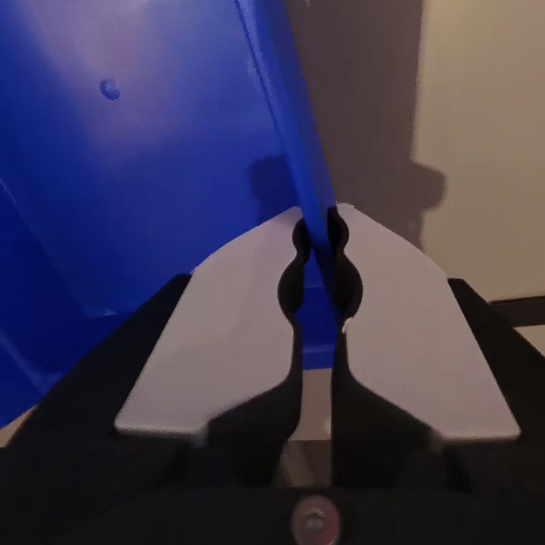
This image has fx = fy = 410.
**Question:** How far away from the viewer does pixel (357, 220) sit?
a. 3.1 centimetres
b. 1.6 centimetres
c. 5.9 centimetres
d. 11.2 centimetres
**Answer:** d. 11.2 centimetres

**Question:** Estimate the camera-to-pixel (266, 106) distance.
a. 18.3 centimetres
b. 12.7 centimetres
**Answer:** a. 18.3 centimetres

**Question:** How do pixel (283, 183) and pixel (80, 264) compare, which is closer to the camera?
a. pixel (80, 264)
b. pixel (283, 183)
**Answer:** b. pixel (283, 183)

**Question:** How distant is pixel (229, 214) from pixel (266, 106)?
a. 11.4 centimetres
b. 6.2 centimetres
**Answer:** b. 6.2 centimetres

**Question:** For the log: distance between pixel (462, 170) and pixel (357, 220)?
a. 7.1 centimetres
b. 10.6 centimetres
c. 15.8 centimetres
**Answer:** b. 10.6 centimetres

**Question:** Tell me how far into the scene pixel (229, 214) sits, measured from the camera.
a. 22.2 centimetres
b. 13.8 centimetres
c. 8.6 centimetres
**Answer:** a. 22.2 centimetres

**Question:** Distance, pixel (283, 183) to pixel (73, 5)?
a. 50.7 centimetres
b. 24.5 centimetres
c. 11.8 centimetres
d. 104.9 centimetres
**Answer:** c. 11.8 centimetres

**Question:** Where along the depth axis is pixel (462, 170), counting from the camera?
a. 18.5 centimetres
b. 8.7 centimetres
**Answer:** a. 18.5 centimetres

